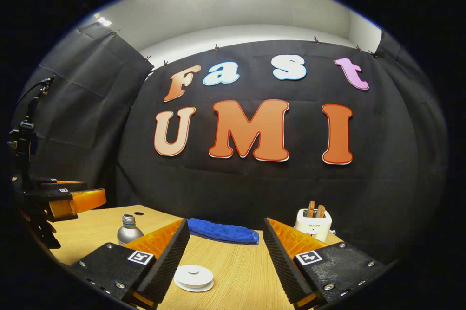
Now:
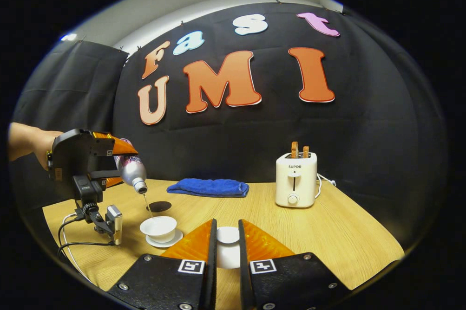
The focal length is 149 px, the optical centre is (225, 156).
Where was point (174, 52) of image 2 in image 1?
[204, 81]
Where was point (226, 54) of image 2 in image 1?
[261, 100]
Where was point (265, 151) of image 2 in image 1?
[280, 205]
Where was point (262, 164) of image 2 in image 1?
[275, 216]
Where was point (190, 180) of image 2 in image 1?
[199, 222]
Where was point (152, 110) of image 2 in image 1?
[169, 140]
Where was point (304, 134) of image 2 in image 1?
[318, 193]
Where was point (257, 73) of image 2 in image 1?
[288, 128]
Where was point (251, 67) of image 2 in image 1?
[284, 120]
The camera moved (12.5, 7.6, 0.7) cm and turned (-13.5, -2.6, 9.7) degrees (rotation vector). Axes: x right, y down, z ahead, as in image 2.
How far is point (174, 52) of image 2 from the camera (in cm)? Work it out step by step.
Same point in image 1: (204, 81)
Lens distortion: too large to triangulate
Estimated depth ≈ 69.9 cm
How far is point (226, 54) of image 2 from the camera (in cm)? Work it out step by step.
Same point in image 1: (261, 100)
Lens distortion: too large to triangulate
Estimated depth ≈ 55.7 cm
